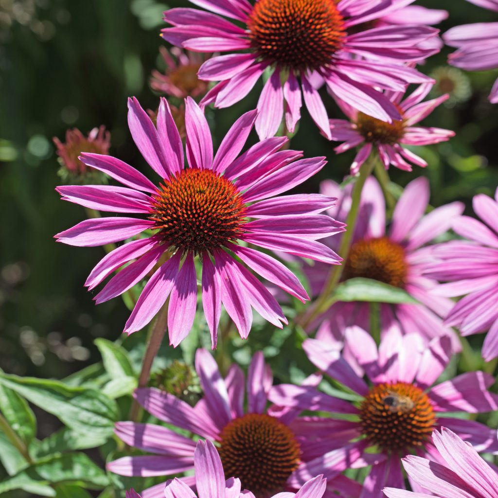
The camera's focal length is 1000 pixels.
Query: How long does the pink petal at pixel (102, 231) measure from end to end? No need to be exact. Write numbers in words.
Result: Three centimetres.
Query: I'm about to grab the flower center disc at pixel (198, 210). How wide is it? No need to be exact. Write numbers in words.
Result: Three centimetres.
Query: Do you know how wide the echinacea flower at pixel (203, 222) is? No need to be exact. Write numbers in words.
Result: Ten centimetres.
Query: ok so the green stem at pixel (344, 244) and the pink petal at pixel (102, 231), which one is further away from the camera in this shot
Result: The green stem.
